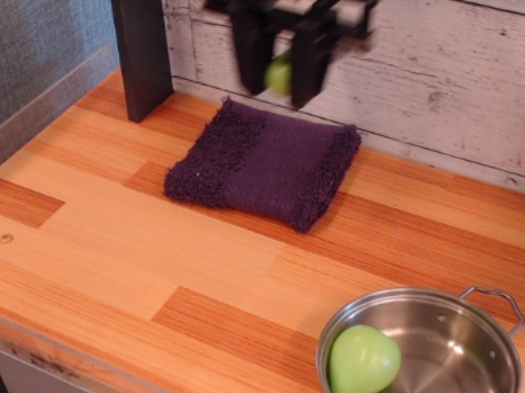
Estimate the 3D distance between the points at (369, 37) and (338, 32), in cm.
1.6
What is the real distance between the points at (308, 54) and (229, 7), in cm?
5.0
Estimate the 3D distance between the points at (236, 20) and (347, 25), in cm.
6.1
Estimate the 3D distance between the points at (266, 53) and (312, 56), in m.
0.044
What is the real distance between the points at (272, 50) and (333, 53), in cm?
3.9
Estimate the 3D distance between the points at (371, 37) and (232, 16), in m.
0.076
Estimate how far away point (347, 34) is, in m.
0.409
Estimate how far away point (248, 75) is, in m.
0.444
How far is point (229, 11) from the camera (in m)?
0.425
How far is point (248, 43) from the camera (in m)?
0.431
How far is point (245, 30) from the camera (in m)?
0.427
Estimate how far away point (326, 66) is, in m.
0.442
